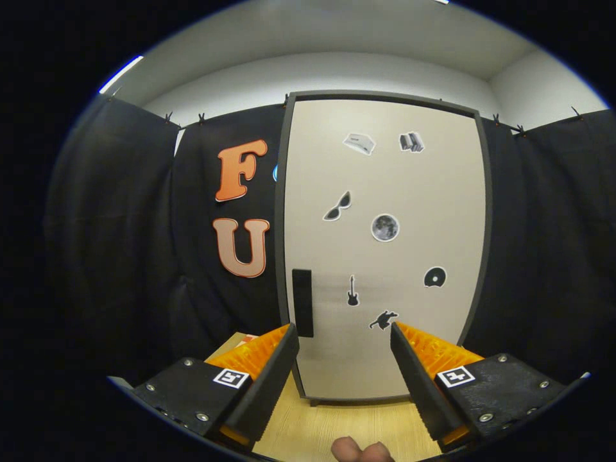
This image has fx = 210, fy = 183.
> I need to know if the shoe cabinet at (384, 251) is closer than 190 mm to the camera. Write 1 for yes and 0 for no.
0
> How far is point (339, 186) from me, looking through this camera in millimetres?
Estimated at 314 mm.
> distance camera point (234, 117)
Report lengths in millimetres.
About 971 mm from the camera.
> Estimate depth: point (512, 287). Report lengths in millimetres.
The depth is 691 mm.
